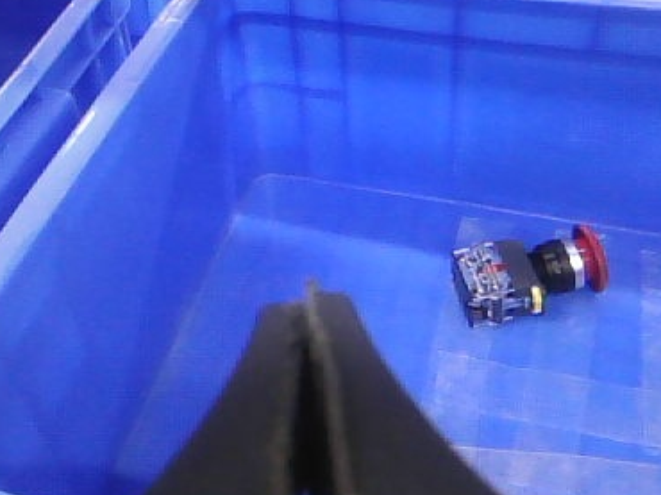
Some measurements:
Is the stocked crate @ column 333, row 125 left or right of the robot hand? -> Pretty sure it's right.
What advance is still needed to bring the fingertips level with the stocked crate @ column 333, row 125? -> That'd be 15.9 inches.
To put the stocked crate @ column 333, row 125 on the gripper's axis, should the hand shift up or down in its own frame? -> Shift down.
